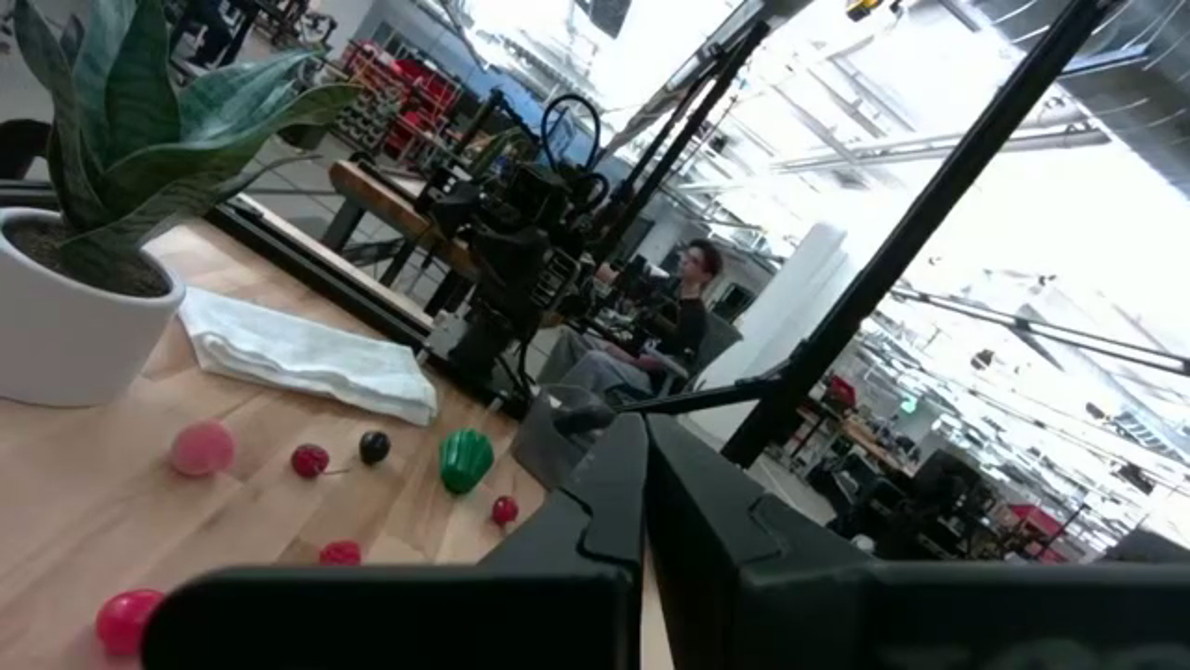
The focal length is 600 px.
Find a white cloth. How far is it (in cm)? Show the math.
Location: (257, 345)
Edges: (185, 325), (436, 395)
Span in pixels = √((436 − 185)² + (395 − 325)²) = 261 px
Physical span ≈ 23.2 cm
Distance from the camera = focal length × physical span ÷ span in pixels = 600 × 23.2 ÷ 261 = 53.3 cm
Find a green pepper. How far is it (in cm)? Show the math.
Location: (465, 449)
Edges: (456, 432), (473, 485)
Span in pixels = √((473 − 456)² + (485 − 432)²) = 56 px
Physical span ≈ 5.2 cm
Distance from the camera = focal length × physical span ÷ span in pixels = 600 × 5.2 ÷ 56 = 55.7 cm
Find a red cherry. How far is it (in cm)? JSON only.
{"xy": [311, 458], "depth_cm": 42.4}
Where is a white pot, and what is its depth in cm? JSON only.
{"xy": [80, 334], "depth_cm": 32.2}
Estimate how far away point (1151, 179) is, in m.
2.71
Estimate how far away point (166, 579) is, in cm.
28.9
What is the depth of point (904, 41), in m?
3.43
